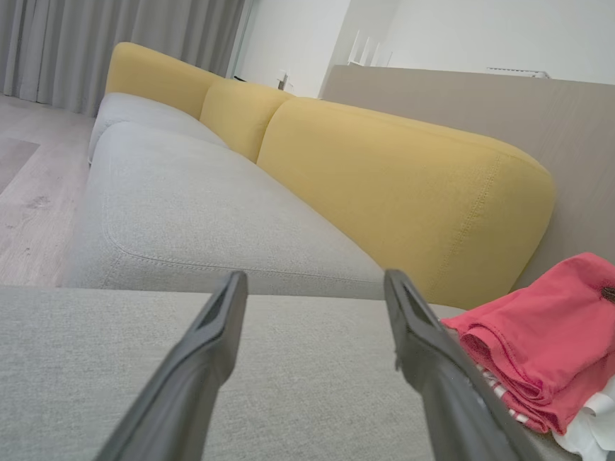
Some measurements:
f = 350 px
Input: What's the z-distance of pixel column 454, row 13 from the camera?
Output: 59.8 in
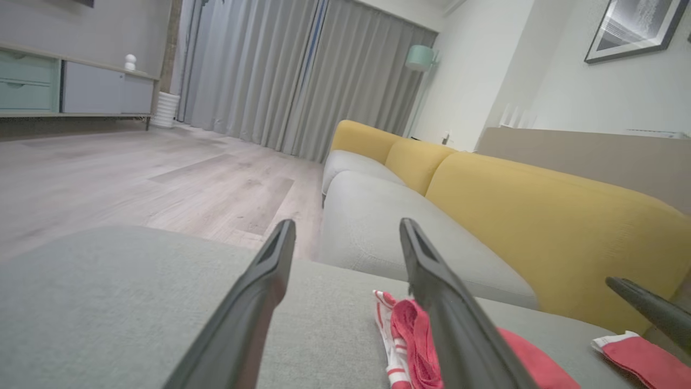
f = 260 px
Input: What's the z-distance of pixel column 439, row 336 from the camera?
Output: 2.8 in
